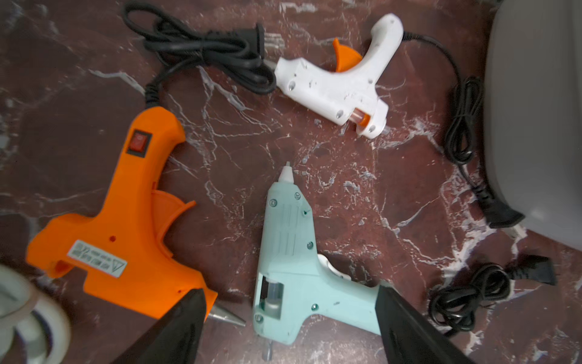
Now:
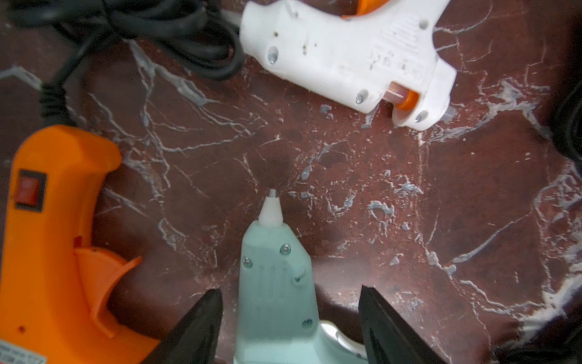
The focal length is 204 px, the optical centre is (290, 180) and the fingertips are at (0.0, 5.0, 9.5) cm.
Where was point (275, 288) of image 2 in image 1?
[291, 219]
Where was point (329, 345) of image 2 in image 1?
[322, 266]
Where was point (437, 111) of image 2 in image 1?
[380, 127]
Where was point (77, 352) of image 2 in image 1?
[150, 260]
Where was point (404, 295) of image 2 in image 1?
[368, 247]
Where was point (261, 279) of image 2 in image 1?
[282, 213]
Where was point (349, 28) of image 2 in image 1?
[332, 77]
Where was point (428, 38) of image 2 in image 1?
[373, 88]
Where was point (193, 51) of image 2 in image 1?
[248, 76]
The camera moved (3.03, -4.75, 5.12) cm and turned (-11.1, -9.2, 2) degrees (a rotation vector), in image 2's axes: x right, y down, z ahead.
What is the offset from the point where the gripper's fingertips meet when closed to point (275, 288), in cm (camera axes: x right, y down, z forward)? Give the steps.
In image 1: (291, 219)
Lens distortion: small
With the camera's turn undone = (291, 219) rotated by (11.1, 9.2, -2) degrees = (325, 179)
Shift in y = 179 - 288 = -109 px
Pixels from centre = 179 - 180 = -1 px
Depth = (focal length * move down - pixels from centre * move ahead) / shift = (204 * (-4.75) - (-1) * 5.12) / (-109) = (-969 - (-5.12)) / (-109) = -963.88 / (-109) = 8.8 cm
Right of the camera: about -0.6 cm
Down from the camera: about 4.4 cm
From the fingertips = (right, down, depth) - fingertips = (-0.6, 4.4, 8.8) - (0.0, 5.0, 9.5) = (-0.6, -0.6, -0.7) cm
Between the fingers? yes
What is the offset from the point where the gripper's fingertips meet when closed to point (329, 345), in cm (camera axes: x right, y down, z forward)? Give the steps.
In image 1: (322, 266)
Lens distortion: small
With the camera's turn undone = (322, 266) rotated by (11.1, 9.2, -2) degrees = (356, 223)
Shift in y = 223 - 345 = -122 px
Pixels from centre = 223 - 180 = 43 px
Depth = (focal length * move down - pixels from centre * move ahead) / shift = (204 * (-4.75) - 43 * 5.12) / (-122) = (-969 - 220.16) / (-122) = -1189.16 / (-122) = 9.7 cm
Right of the camera: about 1.8 cm
Down from the camera: about 7.4 cm
From the fingertips = (right, down, depth) - fingertips = (1.8, 7.4, 9.7) - (0.0, 5.0, 9.5) = (1.8, 2.4, 0.2) cm
Between the fingers? no
